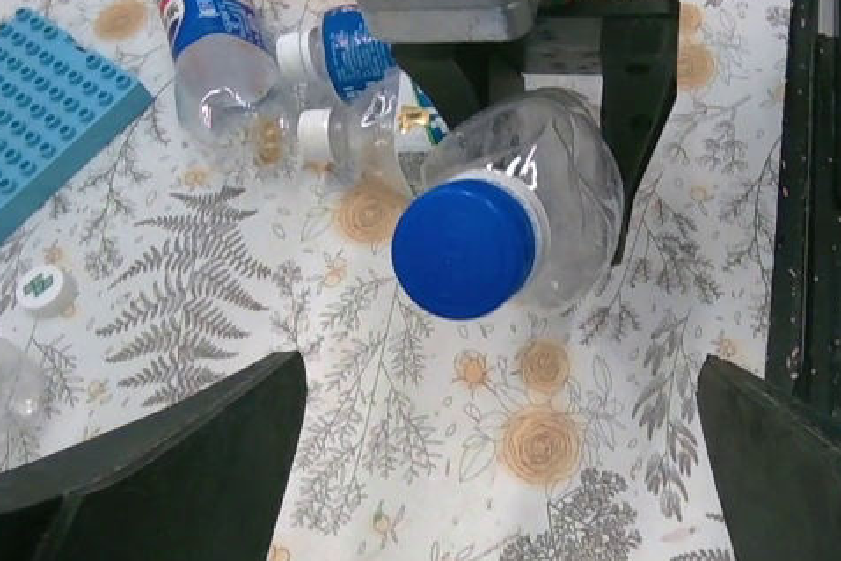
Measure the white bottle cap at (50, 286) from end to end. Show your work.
Real size: about 2.9 cm
Edges: (27, 310), (64, 272)
Apparent size = sqrt((64 - 27)^2 + (310 - 272)^2) = 53 px
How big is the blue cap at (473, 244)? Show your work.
Real size: about 3.1 cm
Edges: (400, 281), (528, 217)
Apparent size = sqrt((528 - 400)^2 + (281 - 217)^2) = 143 px
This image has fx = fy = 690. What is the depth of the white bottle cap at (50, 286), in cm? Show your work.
Depth = focal length * real size / apparent size = 690 * 2.9 / 53 = 37.8 cm
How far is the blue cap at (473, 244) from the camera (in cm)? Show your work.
Depth = focal length * real size / apparent size = 690 * 3.1 / 143 = 15.0 cm
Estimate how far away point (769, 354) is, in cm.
36.6
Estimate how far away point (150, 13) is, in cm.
50.2
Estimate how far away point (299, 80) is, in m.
0.42
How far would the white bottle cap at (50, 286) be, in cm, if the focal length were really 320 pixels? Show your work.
Depth = focal length * real size / apparent size = 320 * 2.9 / 53 = 17.5 cm
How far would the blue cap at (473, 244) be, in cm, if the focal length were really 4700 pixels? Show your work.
Depth = focal length * real size / apparent size = 4700 * 3.1 / 143 = 101.9 cm
